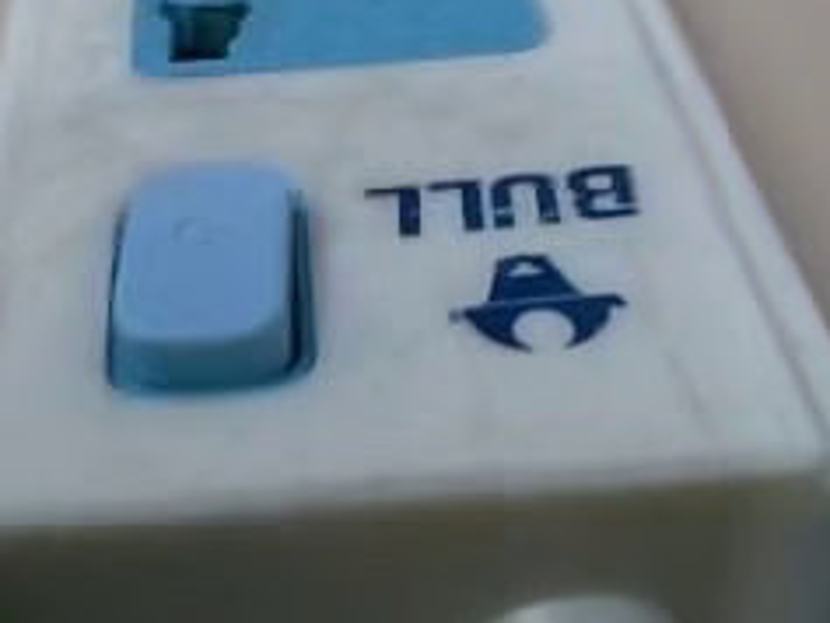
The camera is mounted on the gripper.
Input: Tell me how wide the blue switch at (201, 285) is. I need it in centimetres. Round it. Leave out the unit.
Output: 1
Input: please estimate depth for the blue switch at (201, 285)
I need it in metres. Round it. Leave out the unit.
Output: 0.08
